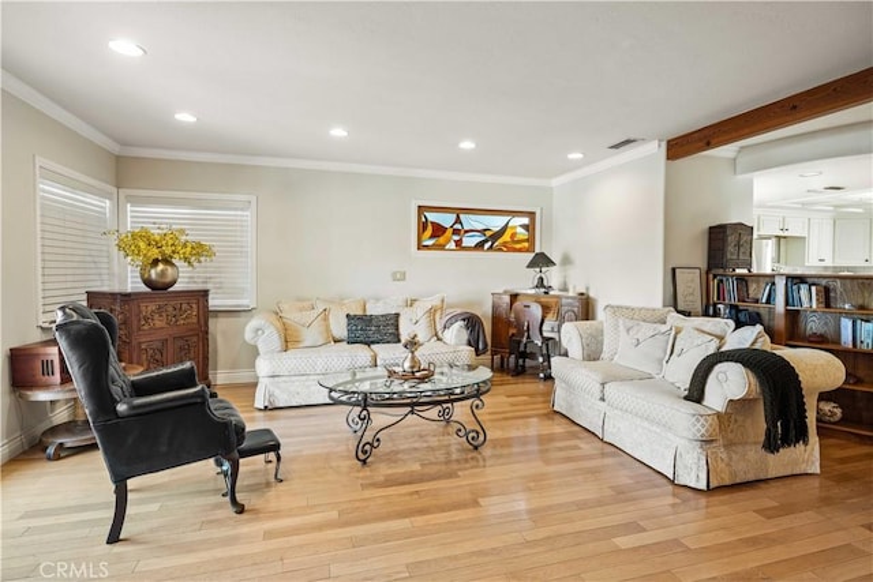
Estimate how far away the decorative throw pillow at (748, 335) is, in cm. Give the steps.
Endpoints: (721, 346), (770, 345)
Actual size ≈ 31.6 cm
Apparent size = √((770 - 721)² + (346 - 345)²) = 49 px
Focal length ≈ 450 px
Distance = focal length · actual size / apparent size = 450 · 31.6 / 49 = 290.2 cm
